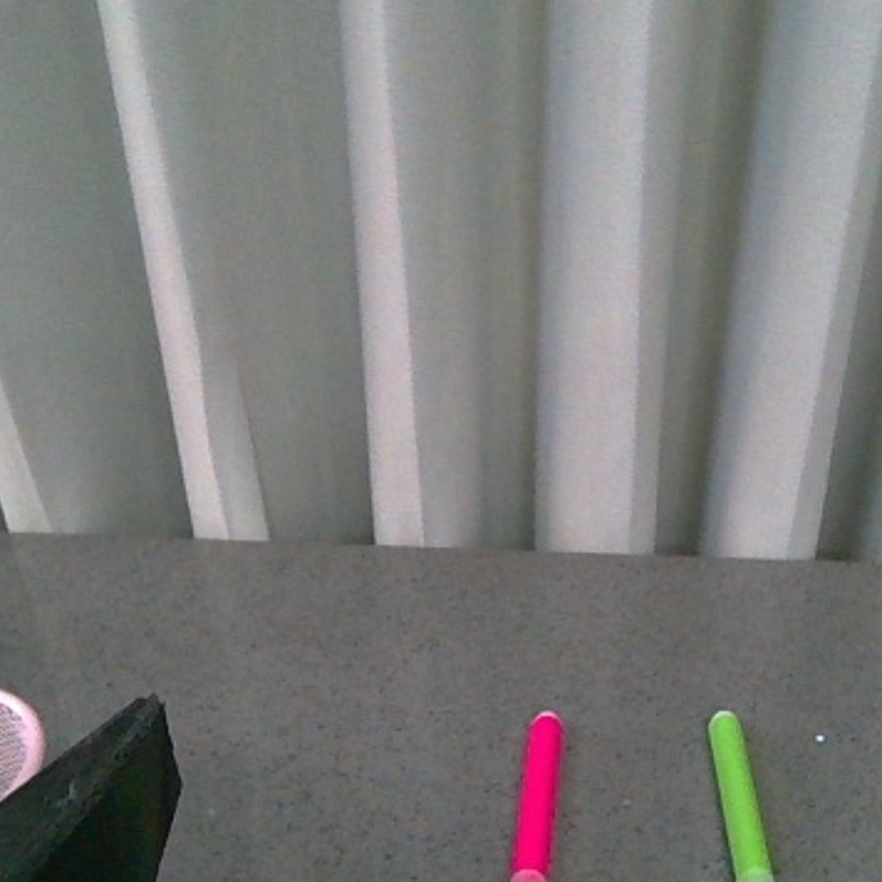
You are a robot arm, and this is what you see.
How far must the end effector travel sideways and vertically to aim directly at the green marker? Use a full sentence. Relative to where the gripper currently aims, the green marker lies 10.5 cm right and 26.1 cm down.
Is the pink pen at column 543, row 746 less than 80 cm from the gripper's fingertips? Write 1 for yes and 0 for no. 1
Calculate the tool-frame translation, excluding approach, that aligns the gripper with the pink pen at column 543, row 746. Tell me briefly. The gripper should go 2.1 cm right and 26.2 cm down.
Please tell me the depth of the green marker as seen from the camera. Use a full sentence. From where the picture was taken, the green marker is about 43.0 cm away.
